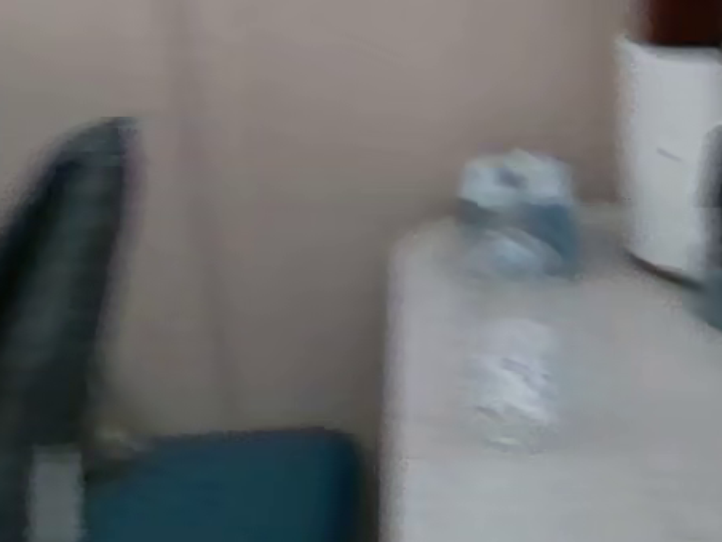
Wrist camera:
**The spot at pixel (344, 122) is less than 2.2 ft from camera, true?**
no

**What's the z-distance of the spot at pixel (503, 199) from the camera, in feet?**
3.6

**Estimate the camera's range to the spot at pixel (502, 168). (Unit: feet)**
3.9

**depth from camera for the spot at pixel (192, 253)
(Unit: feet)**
4.5

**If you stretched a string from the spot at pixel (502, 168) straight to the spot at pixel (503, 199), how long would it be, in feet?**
0.4

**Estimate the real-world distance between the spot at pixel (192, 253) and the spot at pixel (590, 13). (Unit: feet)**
1.9

